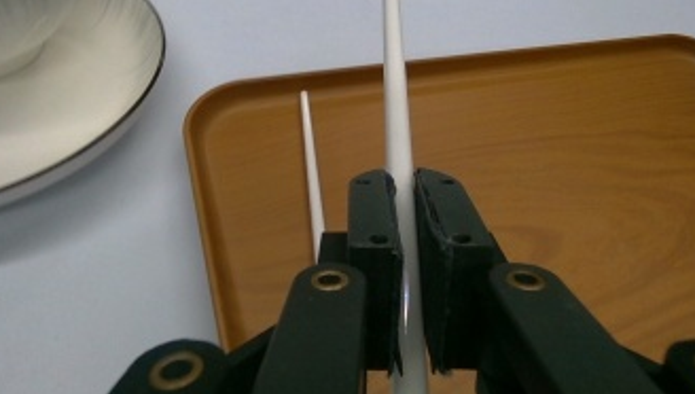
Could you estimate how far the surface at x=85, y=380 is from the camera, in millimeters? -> 160 millimeters
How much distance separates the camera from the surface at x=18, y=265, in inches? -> 7.1 inches
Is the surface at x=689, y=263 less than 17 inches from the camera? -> Yep
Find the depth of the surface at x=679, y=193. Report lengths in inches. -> 9.7 inches
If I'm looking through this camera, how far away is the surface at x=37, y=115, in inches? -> 8.6 inches
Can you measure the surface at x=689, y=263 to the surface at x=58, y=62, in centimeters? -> 33.2 centimeters
